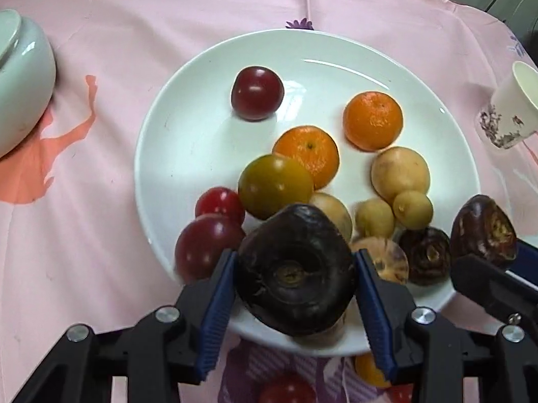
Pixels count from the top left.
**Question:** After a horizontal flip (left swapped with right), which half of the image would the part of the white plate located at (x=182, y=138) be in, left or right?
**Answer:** right

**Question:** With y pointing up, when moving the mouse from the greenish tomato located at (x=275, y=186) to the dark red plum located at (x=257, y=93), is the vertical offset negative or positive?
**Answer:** positive

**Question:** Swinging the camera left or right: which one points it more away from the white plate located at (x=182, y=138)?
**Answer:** right

